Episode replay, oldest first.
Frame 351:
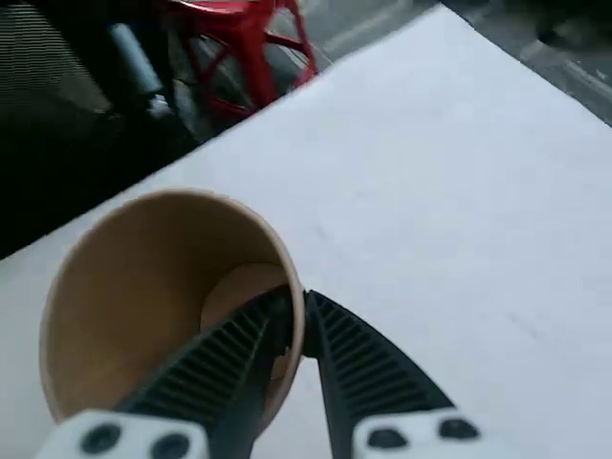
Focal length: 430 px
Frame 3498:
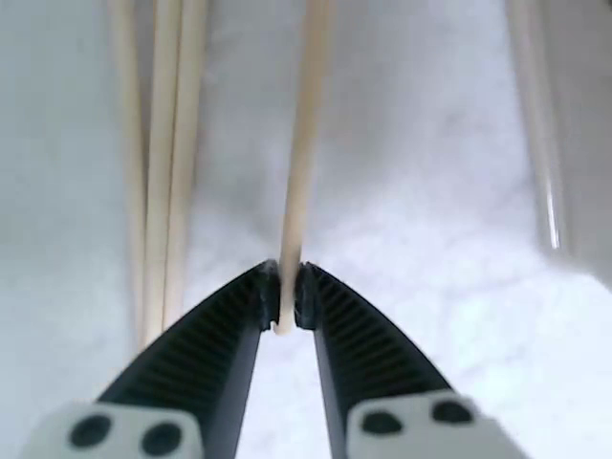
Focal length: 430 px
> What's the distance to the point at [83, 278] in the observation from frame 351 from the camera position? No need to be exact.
15 centimeters, roughly.
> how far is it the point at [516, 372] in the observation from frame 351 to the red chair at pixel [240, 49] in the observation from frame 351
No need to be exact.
My estimate is 112 centimeters.
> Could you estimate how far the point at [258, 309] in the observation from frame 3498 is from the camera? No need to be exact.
I'd say 12 centimeters.
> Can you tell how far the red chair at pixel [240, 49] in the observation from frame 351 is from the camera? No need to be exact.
It's roughly 120 centimeters from the lens.
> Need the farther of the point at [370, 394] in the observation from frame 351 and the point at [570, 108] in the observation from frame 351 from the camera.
The point at [570, 108] in the observation from frame 351 lies farther out.
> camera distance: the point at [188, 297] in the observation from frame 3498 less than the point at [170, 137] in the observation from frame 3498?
No
